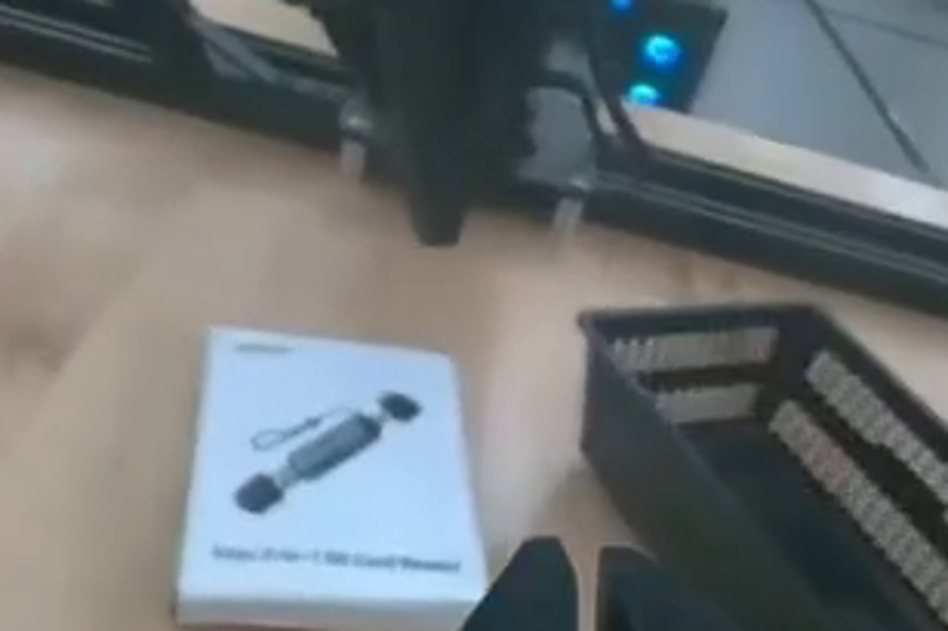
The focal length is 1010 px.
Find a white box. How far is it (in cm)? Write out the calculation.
Location: (327, 543)
Edge pixels: (192, 475), (468, 491)
Span in pixels = √((468 - 192)² + (491 - 475)²) = 276 px
Actual span ≈ 8.1 cm
Distance from the camera = focal length · actual span / span in pixels = 1010 · 8.1 / 276 = 29.6 cm
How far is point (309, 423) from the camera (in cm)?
31.2
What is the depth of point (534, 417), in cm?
37.5
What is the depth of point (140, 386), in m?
0.330
